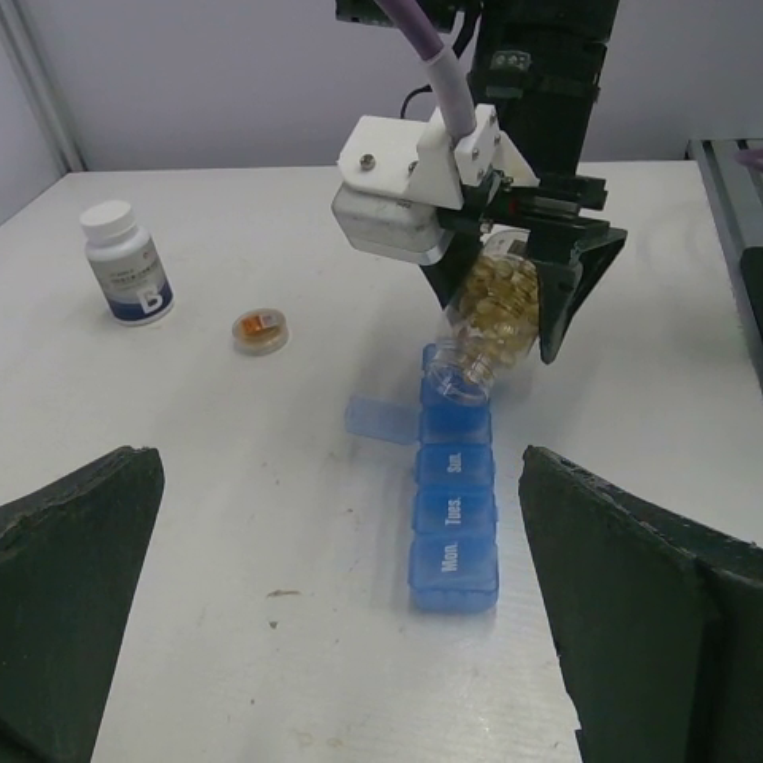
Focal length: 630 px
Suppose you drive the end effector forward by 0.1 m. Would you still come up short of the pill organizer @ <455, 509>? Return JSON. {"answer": false}
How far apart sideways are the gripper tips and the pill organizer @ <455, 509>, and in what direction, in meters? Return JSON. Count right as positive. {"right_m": 0.057}
